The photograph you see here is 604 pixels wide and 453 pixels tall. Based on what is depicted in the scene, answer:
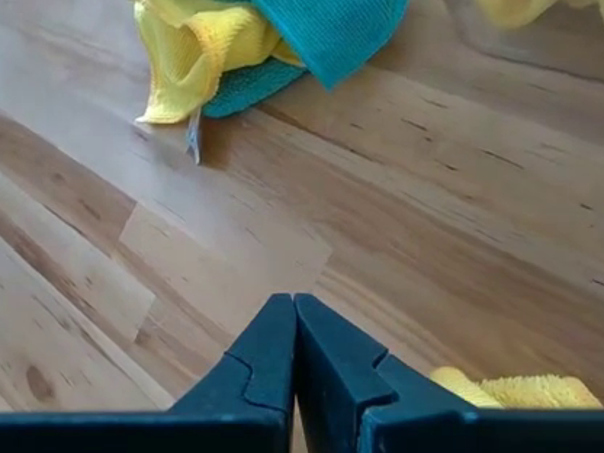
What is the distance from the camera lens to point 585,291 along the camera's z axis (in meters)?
0.21

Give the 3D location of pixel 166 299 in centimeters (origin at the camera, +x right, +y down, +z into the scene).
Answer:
(-8.6, 4.6, 28.9)

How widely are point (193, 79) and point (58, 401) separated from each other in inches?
9.39

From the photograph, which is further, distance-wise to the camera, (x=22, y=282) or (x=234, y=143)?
(x=22, y=282)

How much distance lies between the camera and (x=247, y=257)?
27.2 centimetres

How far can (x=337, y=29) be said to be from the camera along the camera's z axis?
0.23 metres

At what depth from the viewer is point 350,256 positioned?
251 millimetres

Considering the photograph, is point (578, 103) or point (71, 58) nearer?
point (578, 103)

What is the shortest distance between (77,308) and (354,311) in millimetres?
198

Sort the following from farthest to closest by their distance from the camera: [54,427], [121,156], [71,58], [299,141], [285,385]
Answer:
1. [71,58]
2. [121,156]
3. [299,141]
4. [285,385]
5. [54,427]

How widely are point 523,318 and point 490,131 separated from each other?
0.09 m

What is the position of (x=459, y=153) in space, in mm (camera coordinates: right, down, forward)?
(76, -36, 239)

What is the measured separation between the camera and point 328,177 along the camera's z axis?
0.26 meters

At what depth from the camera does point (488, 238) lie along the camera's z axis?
0.748 feet

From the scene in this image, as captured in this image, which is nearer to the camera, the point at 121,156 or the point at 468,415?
the point at 468,415

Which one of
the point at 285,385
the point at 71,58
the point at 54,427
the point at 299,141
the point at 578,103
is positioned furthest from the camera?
the point at 71,58

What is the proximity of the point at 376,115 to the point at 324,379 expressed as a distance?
20.3cm

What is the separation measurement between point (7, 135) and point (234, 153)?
22.6 centimetres

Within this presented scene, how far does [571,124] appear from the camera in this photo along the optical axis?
0.730ft

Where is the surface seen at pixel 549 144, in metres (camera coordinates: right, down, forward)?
(0.111, -0.037, 0.225)

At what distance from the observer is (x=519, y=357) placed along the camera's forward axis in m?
0.22

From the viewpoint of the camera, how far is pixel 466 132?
0.24 m

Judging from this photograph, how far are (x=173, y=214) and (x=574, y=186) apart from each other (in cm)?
21.6
